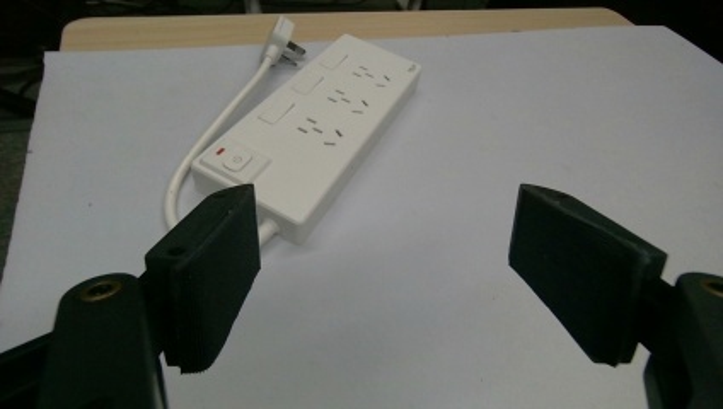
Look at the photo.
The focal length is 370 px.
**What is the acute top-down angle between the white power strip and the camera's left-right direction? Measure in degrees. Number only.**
63

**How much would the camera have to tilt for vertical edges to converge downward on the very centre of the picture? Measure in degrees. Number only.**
38

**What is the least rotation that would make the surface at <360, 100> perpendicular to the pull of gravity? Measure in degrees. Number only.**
1

